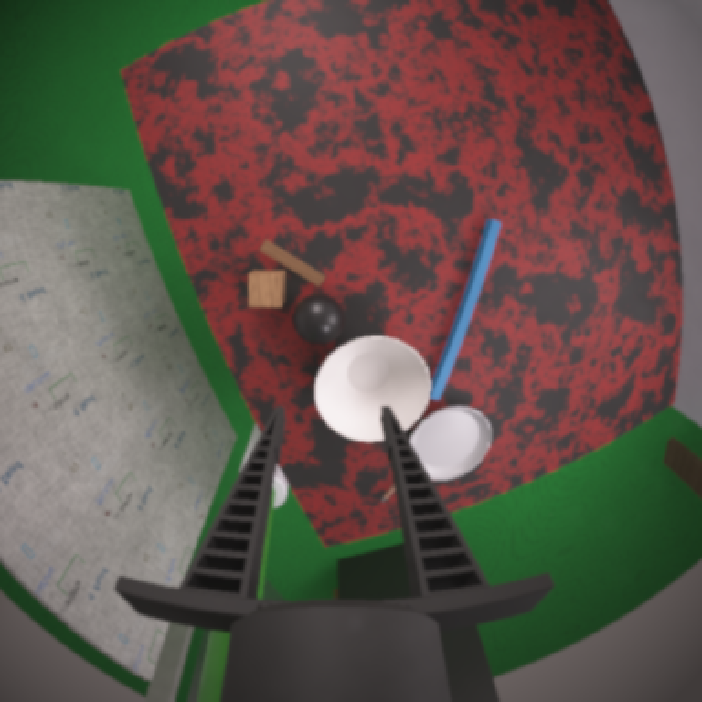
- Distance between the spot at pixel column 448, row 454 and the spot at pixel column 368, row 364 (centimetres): 22.4
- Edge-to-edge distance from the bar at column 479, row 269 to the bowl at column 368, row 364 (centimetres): 4.5
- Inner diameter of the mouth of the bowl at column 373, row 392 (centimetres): 14.7
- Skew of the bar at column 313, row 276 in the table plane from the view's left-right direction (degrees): 34
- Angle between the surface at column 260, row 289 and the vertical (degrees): 90
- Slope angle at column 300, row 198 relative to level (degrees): 0
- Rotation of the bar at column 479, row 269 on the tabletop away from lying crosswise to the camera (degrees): 74
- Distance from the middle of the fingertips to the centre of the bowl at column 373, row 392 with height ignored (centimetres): 12.8
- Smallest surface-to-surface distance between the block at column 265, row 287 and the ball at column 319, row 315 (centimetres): 1.6
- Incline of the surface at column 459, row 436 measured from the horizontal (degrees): 0
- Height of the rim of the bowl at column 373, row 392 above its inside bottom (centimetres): 6.4
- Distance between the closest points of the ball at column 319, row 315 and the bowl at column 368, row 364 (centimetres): 1.6
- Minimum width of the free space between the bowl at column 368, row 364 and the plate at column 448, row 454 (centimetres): 5.9
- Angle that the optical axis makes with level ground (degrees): 70
